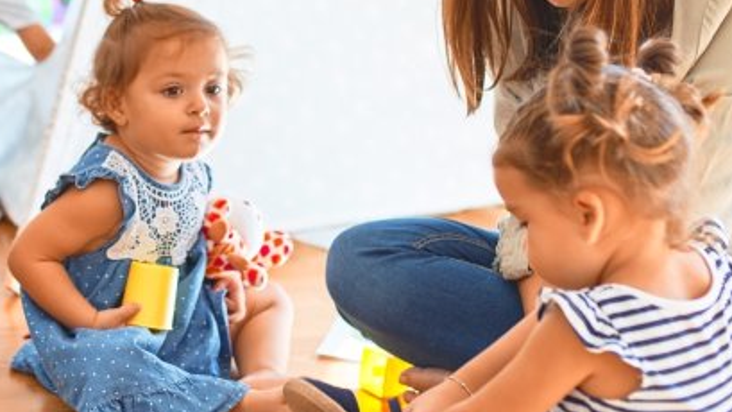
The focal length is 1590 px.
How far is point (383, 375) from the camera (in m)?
1.868
